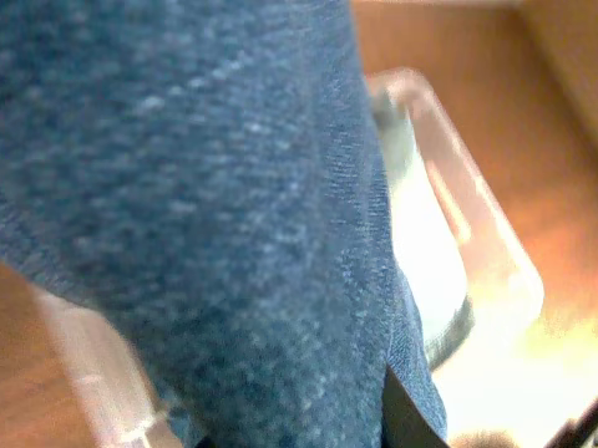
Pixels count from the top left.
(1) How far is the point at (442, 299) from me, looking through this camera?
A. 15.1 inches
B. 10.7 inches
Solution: A
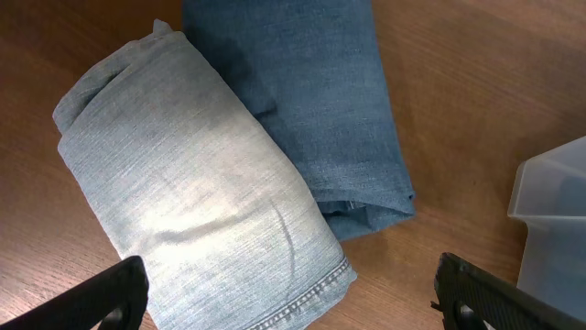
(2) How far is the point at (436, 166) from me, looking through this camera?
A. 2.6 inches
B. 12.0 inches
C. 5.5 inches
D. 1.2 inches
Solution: B
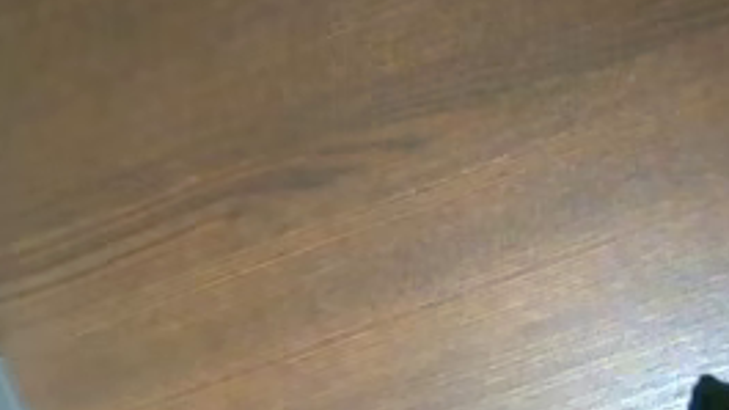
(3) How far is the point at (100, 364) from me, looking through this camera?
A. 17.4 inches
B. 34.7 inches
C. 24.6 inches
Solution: A
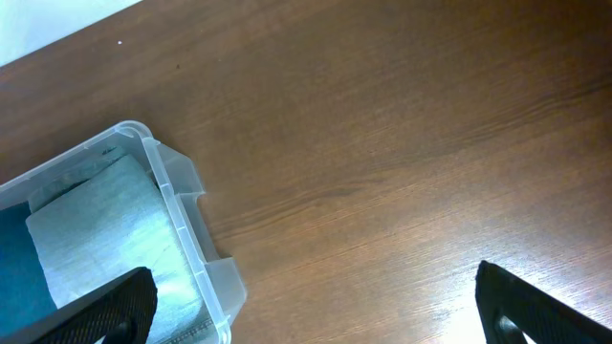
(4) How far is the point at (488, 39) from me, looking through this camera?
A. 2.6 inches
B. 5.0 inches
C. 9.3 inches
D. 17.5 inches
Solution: D
